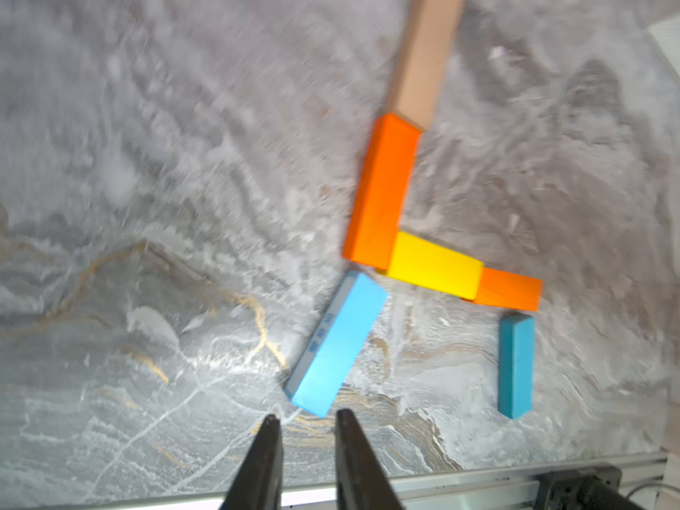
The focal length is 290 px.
how far sideways is the orange body block located at [509, 290] from the tool tip
Measure in mm. Answer in JSON. Count right as positive.
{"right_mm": 171}
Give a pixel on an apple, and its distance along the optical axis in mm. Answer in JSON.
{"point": null, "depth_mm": null}
